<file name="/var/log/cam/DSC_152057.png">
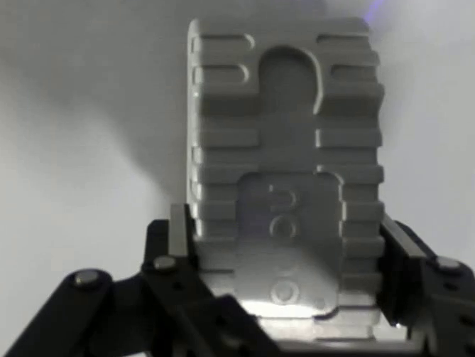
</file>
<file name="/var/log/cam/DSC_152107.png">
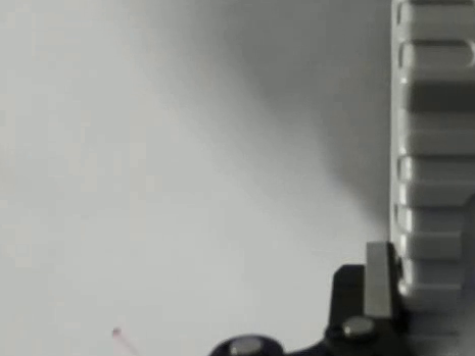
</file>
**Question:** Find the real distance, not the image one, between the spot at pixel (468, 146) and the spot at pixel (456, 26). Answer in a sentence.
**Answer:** Going straight from the spot at pixel (468, 146) to the spot at pixel (456, 26) covers 2.4 centimetres.

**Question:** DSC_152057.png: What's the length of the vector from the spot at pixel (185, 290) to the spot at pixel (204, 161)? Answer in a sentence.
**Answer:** The spot at pixel (185, 290) and the spot at pixel (204, 161) are 3.7 centimetres apart.

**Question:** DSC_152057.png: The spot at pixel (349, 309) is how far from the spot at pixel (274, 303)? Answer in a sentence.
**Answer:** Between the spot at pixel (274, 303) and the spot at pixel (349, 309), the distance is 2.2 centimetres.

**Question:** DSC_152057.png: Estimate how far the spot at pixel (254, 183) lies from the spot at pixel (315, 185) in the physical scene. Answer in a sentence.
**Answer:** The actual distance between the spot at pixel (315, 185) and the spot at pixel (254, 183) is close to 1.7 centimetres.

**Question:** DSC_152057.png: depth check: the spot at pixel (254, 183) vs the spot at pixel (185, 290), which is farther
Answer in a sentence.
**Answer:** Between the spot at pixel (254, 183) and the spot at pixel (185, 290), the object deeper in the scene is the spot at pixel (254, 183).

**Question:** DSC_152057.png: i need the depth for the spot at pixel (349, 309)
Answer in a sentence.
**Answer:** The depth of the spot at pixel (349, 309) is 14.4 centimetres.

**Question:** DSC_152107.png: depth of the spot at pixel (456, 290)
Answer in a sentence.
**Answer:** The distance between the lens and the spot at pixel (456, 290) is 13.0 centimetres.

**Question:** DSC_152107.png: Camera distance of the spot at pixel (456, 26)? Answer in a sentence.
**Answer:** The camera sees the spot at pixel (456, 26) at a depth of 13.2 centimetres.

